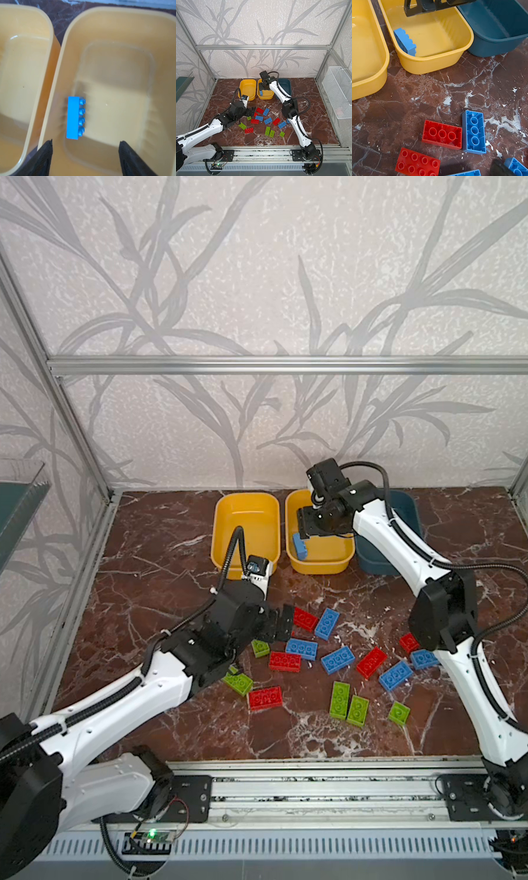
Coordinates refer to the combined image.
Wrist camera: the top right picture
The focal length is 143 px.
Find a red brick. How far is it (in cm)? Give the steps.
Location: (417, 165)
Opposite edges: (397, 159), (438, 172)
Span in pixels = sqrt((438 - 397)^2 + (172 - 159)^2) = 43 px
Actual span: about 6.4 cm
Depth = focal length * actual span / span in pixels = 143 * 6.4 / 43 = 21.3 cm
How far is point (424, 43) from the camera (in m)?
0.35
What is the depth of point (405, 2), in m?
0.23
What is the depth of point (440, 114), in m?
0.28
